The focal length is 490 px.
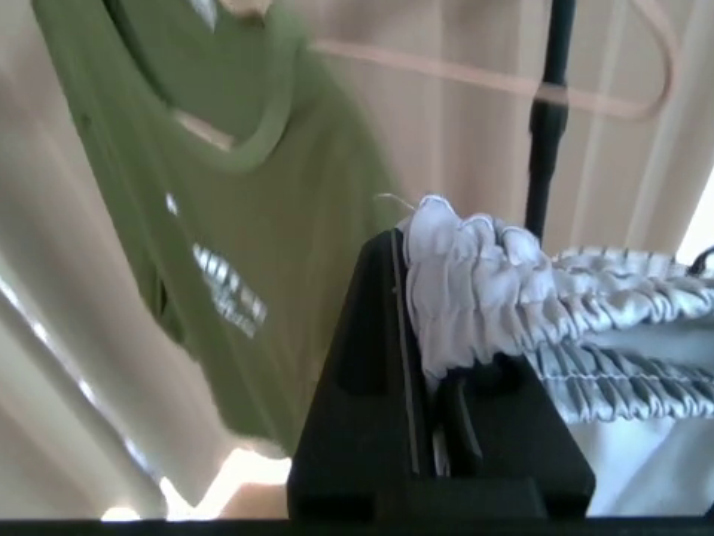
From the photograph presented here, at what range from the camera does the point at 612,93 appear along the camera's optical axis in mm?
693

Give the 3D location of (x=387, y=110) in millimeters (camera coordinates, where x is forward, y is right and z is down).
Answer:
(578, 37, -190)

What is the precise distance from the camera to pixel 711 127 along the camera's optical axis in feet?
2.721

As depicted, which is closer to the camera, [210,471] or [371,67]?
[371,67]

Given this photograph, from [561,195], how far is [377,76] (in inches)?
16.18

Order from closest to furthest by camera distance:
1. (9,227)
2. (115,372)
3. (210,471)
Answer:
(9,227), (115,372), (210,471)

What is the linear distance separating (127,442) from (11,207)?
0.410m

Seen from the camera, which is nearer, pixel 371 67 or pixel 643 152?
pixel 371 67

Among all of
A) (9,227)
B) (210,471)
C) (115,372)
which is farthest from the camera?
(210,471)

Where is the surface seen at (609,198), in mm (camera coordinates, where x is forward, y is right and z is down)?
(841, 450, -124)

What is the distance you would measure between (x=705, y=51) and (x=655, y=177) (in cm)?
22.0

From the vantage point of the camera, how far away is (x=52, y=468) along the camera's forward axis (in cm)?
70.8

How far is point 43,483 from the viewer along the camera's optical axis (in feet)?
2.377

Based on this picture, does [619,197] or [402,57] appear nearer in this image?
[402,57]

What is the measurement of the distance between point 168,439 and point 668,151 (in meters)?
0.993

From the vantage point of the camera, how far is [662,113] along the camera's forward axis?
0.762 meters

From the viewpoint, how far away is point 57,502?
0.762m

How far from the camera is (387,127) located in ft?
1.949

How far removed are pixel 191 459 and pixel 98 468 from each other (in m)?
0.160

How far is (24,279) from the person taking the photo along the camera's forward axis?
52.9cm

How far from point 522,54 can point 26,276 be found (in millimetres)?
635

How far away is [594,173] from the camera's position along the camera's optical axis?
2.578 ft

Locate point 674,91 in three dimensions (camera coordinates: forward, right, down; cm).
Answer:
(74.2, 50.6, -28.1)
